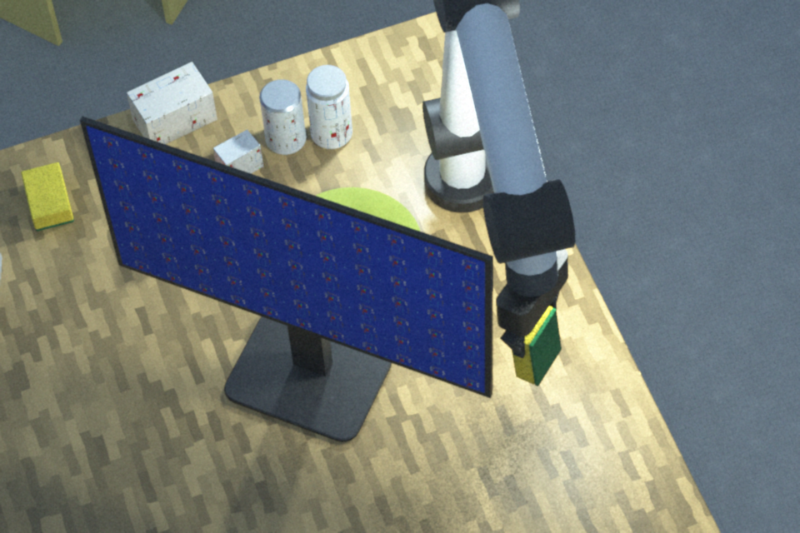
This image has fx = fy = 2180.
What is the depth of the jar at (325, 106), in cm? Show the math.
Real size ≈ 6.6 cm
Opposite edges: (308, 108), (349, 105)
Apparent size = sqrt((349 - 308)^2 + (108 - 105)^2) = 41 px
Depth = focal length * real size / apparent size = 2180 * 6.6 / 41 = 350.9 cm
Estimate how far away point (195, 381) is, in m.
3.306
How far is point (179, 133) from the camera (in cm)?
354.1
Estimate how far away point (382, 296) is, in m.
2.992
